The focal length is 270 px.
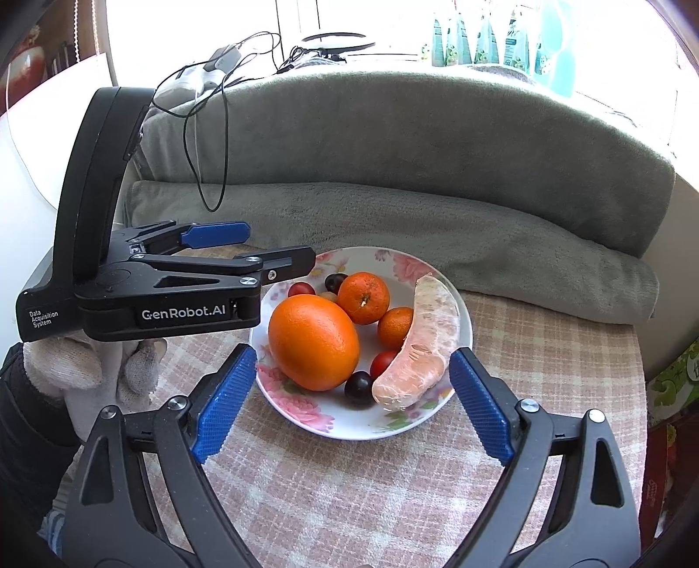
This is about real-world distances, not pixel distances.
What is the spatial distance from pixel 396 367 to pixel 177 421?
0.135m

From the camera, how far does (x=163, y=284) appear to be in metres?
0.087

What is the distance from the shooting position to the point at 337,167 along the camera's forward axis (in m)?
0.275

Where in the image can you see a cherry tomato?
(383,363)

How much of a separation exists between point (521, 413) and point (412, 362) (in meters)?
0.105

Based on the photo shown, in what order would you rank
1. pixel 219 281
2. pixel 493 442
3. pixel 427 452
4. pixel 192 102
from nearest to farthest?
pixel 493 442
pixel 219 281
pixel 427 452
pixel 192 102

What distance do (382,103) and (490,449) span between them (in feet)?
0.850

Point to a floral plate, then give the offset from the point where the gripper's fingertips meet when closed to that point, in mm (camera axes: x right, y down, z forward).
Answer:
[304,412], offset (-33, 58, 38)

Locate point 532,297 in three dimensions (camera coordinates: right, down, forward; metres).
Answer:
(0.183, 0.022, 0.227)

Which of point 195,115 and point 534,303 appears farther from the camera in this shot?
point 195,115

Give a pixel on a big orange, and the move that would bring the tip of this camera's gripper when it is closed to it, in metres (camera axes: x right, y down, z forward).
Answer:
(313, 341), offset (-0.026, 0.005, 0.039)

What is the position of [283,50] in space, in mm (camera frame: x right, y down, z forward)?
(-153, -509, 437)

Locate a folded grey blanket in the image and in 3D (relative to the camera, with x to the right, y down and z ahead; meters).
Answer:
(415, 175), at (0.064, -0.100, 0.252)

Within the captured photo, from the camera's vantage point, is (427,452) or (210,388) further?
(427,452)

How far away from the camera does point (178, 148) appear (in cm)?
32.7

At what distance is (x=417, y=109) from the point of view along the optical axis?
20.4cm

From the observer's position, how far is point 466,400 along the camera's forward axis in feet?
0.292

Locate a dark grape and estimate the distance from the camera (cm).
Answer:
(359, 387), 17.8 cm

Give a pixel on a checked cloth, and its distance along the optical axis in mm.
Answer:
(350, 490), 147 mm

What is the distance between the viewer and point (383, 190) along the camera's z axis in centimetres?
26.6

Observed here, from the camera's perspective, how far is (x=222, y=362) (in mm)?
228

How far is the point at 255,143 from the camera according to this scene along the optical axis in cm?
28.3
